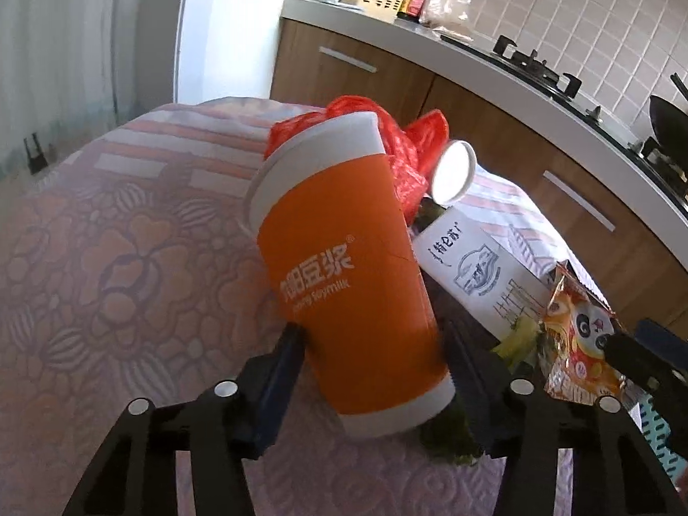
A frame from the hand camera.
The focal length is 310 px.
Turning the photo upside down by flipping it top to bottom, on which side would the pink patterned cloth at <123, 284> appear, left or right?

Left

A hand reaching in from which edge of the photo is less likely to knock the pink patterned cloth at <123, 284>, right or left?

Right

